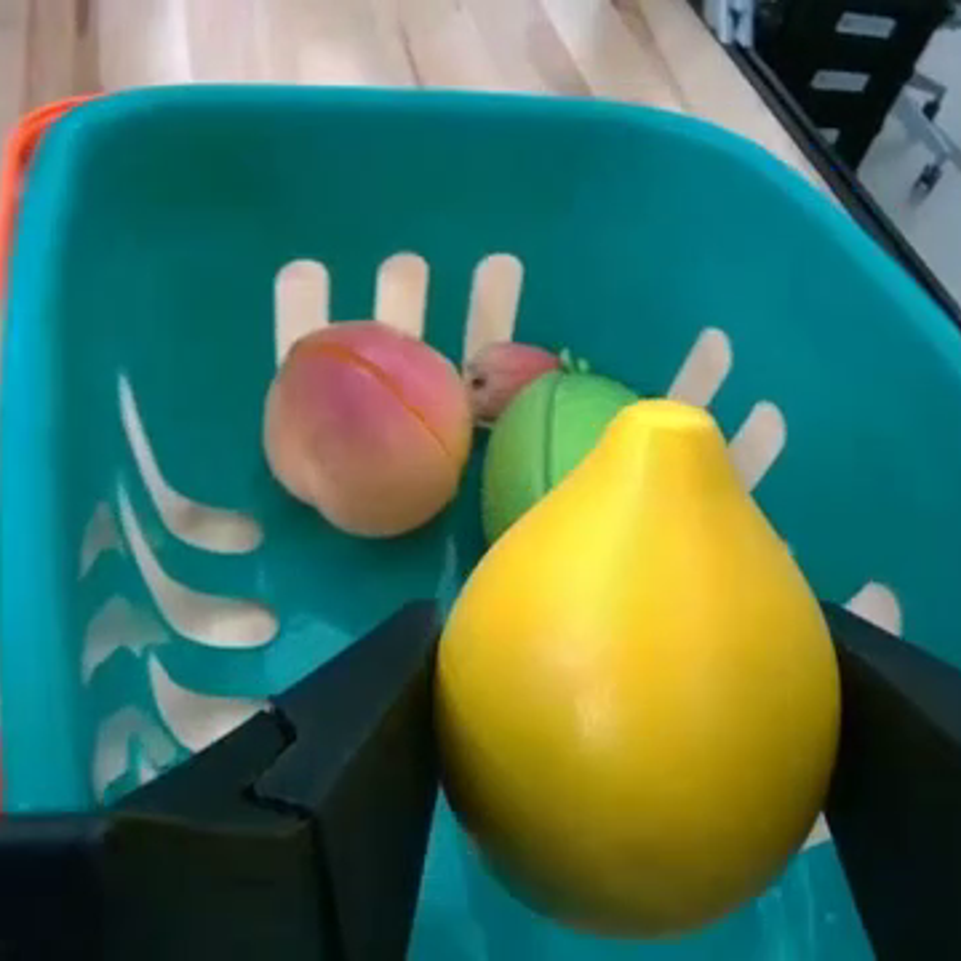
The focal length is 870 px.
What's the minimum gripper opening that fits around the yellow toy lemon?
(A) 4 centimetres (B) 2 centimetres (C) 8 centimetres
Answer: (A)
